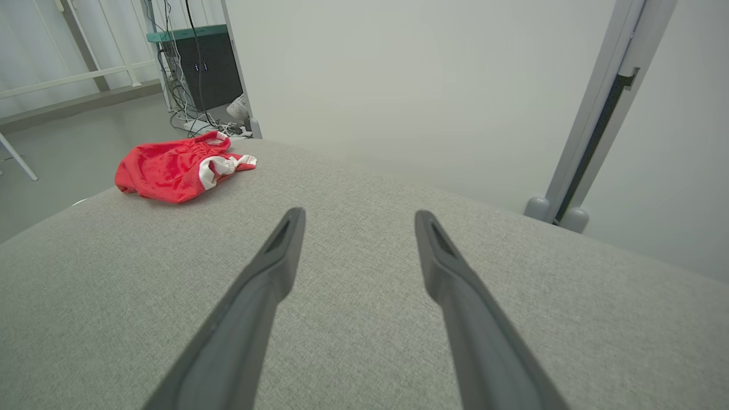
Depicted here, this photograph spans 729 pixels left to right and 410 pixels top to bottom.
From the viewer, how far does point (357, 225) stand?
12.62 inches

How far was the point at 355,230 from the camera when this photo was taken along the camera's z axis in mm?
313

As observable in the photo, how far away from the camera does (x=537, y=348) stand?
198mm

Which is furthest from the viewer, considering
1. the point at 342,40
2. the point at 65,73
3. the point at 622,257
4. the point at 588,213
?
the point at 65,73

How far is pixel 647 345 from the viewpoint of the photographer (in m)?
0.197

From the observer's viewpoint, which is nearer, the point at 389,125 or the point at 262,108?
the point at 389,125

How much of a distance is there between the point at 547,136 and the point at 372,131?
40.7 cm

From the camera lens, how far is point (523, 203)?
597 millimetres

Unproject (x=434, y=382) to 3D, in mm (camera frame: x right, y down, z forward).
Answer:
(47, 121, 182)

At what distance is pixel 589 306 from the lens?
0.228 meters

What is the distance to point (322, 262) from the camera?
27.2 cm

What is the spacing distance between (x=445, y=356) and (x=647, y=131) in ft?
1.666

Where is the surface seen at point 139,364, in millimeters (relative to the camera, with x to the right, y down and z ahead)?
(-168, 123, 200)

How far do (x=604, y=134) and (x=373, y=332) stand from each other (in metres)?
0.524

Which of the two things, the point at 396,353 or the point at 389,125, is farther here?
the point at 389,125

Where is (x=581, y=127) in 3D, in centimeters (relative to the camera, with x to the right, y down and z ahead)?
(38.1, -13.0, 48.0)

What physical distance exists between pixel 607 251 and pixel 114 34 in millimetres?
2877

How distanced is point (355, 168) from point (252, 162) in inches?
7.03

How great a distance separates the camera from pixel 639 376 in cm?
17.9

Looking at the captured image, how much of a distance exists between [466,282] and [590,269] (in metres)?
0.278

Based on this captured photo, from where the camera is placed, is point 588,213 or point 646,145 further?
point 588,213

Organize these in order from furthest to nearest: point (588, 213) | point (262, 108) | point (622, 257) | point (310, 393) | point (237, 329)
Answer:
point (262, 108) > point (588, 213) > point (622, 257) > point (310, 393) > point (237, 329)

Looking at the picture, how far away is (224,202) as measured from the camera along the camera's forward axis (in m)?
0.368
